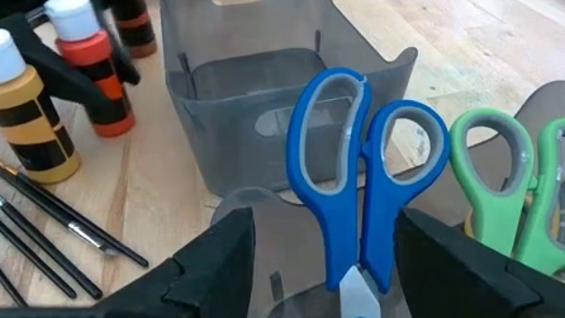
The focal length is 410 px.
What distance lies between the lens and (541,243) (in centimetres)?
16.8

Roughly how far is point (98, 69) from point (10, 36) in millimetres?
55

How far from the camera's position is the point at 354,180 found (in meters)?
0.18

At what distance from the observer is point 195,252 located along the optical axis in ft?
0.26

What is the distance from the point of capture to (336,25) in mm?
348

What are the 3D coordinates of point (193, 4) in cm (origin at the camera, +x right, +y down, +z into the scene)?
(-7.6, -13.1, 34.9)

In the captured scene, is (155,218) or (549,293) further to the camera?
(155,218)

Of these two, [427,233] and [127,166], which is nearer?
[427,233]

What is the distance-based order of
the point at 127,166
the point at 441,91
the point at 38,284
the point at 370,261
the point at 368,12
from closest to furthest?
the point at 370,261 < the point at 38,284 < the point at 127,166 < the point at 441,91 < the point at 368,12

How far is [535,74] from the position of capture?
0.35 metres

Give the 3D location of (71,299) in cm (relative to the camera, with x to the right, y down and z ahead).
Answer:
(-11.1, 7.4, 21.8)

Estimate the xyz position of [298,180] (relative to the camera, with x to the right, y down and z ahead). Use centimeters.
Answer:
(0.7, 0.9, 17.1)

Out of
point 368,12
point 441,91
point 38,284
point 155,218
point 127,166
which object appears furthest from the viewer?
point 368,12

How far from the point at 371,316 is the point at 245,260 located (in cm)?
9.1

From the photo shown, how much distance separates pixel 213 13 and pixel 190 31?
2.5 cm

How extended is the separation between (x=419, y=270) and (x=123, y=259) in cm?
19.1

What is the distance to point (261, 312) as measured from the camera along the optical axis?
20.4 cm

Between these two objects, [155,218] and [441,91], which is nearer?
[155,218]

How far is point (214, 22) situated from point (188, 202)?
0.18 m

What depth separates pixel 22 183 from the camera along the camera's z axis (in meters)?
0.28

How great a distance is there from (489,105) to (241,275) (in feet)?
0.98

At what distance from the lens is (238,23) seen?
0.37 metres

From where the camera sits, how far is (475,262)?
74mm
